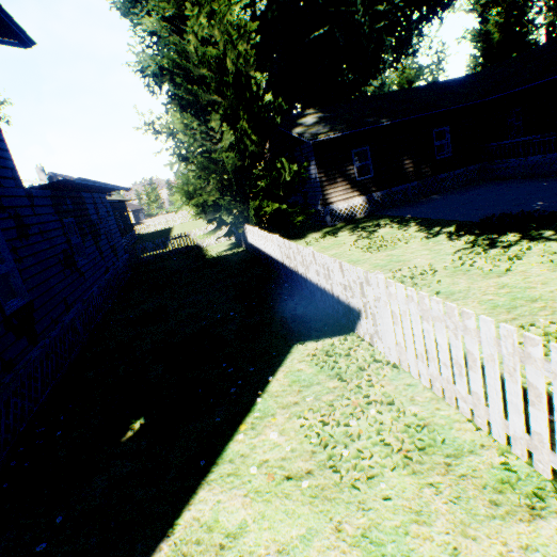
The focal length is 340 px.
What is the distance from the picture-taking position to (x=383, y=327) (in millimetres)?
5466

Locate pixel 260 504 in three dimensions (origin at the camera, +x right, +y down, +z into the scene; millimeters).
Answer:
(-195, 2392, 3794)

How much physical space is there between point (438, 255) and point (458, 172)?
501 inches

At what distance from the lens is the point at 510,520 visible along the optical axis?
10.3 ft

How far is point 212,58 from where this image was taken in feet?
44.3

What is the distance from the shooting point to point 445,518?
3.28 metres

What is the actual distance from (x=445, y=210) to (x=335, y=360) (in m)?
12.1

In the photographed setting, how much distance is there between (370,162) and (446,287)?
12207 millimetres

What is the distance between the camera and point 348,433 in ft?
14.6

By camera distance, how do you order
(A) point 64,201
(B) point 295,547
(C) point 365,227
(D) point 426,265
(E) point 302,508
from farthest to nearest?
(C) point 365,227, (A) point 64,201, (D) point 426,265, (E) point 302,508, (B) point 295,547

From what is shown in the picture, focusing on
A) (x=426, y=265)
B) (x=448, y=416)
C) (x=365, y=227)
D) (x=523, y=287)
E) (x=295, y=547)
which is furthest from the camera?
(x=365, y=227)

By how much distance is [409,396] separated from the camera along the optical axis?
15.8 feet

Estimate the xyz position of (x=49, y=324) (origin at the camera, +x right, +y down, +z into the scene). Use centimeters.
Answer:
(-536, 107, 786)

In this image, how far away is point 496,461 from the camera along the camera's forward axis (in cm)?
368

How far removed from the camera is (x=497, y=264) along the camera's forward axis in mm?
8383

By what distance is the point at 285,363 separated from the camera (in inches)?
249

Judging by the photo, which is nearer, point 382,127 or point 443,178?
point 382,127

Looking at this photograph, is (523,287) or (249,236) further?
(249,236)

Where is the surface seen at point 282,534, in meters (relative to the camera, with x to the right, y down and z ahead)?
(0.03, 2.44, 3.45)

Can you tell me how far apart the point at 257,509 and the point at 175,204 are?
46.2 ft

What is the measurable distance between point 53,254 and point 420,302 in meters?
9.33

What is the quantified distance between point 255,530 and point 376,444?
162 centimetres

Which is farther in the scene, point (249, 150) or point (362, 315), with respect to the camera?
point (249, 150)
